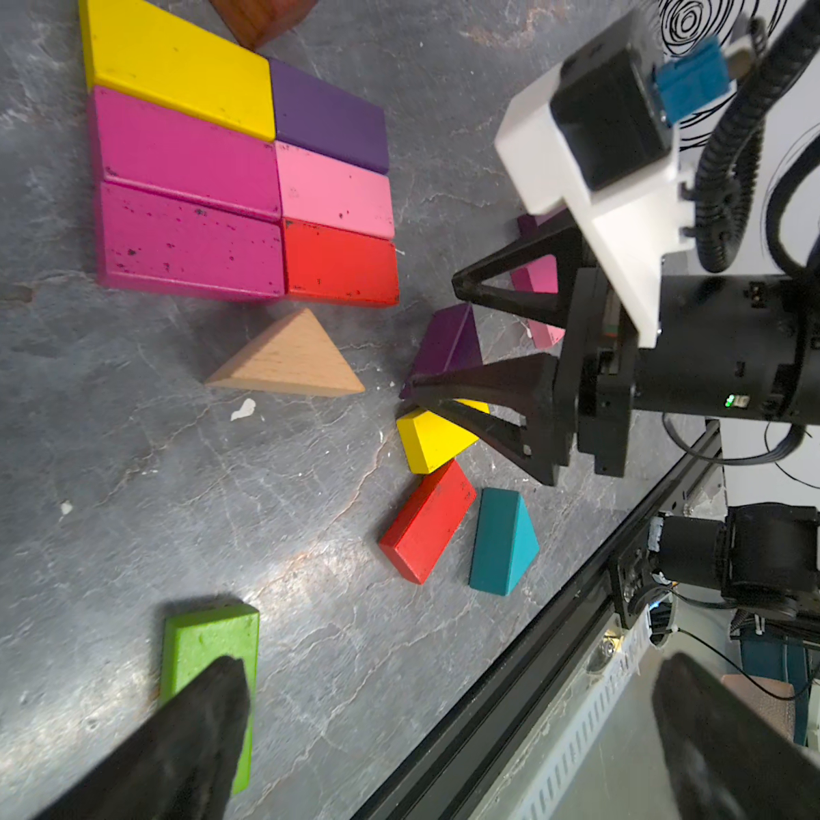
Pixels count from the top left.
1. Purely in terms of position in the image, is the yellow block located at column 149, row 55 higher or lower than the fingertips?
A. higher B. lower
A
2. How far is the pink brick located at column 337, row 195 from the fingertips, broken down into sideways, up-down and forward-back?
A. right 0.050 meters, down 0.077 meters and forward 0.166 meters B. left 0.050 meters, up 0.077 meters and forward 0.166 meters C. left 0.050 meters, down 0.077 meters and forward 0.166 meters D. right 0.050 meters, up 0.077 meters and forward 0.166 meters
B
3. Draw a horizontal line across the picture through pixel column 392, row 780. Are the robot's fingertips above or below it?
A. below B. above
B
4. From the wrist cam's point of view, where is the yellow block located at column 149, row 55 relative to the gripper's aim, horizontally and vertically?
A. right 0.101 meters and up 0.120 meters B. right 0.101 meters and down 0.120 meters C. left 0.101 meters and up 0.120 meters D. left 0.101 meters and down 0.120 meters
C
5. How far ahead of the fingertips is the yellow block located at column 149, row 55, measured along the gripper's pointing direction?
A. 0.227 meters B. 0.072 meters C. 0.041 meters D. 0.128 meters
D
